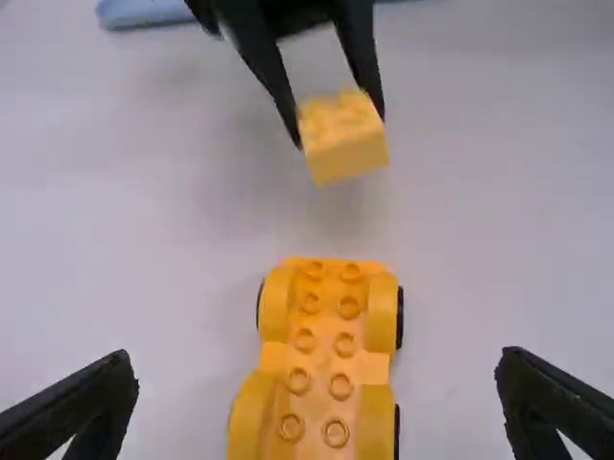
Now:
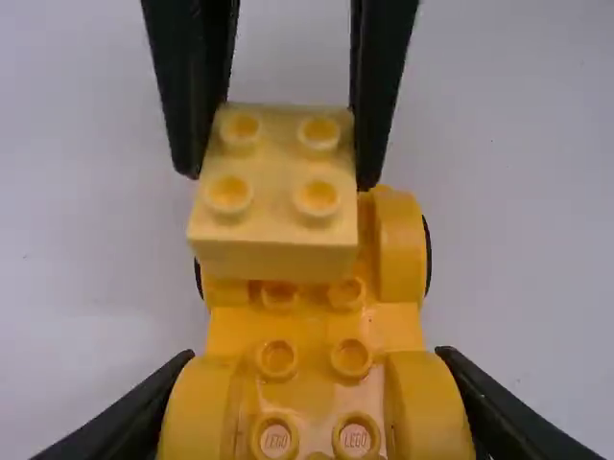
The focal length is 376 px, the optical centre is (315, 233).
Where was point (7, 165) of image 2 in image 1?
[116, 259]
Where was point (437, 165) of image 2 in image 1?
[412, 243]
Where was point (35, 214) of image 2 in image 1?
[139, 296]
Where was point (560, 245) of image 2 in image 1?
[497, 304]
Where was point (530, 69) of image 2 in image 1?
[492, 149]
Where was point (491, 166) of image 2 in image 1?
[452, 241]
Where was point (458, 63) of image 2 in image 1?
[434, 148]
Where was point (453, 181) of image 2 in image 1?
[422, 256]
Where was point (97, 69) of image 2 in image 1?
[164, 175]
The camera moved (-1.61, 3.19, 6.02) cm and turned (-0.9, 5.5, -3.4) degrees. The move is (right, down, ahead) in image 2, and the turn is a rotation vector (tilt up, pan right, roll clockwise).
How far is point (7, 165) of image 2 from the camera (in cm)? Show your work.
In image 1: (116, 259)
Lens distortion: small
With the camera's turn undone = (116, 259) rotated by (0.9, -5.5, 3.4) degrees = (66, 241)
Shift in y = 241 - 165 = 76 px
Pixels from centre = 241 - 233 = 8 px
Depth = (focal length * move down - pixels from centre * move ahead) / shift = (376 * 3.19 - 8 * 6.02) / 76 = (1199.44 - 48.16) / 76 = 1151.28 / 76 = 15.1 cm
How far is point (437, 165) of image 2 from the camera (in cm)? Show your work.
In image 1: (412, 243)
Lens distortion: small
With the camera's turn undone = (412, 243) rotated by (0.9, -5.5, 3.4) degrees = (374, 242)
Shift in y = 242 - 165 = 77 px
Pixels from centre = 242 - 233 = 9 px
Depth = (focal length * move down - pixels from centre * move ahead) / shift = (376 * 3.19 - 9 * 6.02) / 77 = (1199.44 - 54.18) / 77 = 1145.26 / 77 = 14.9 cm
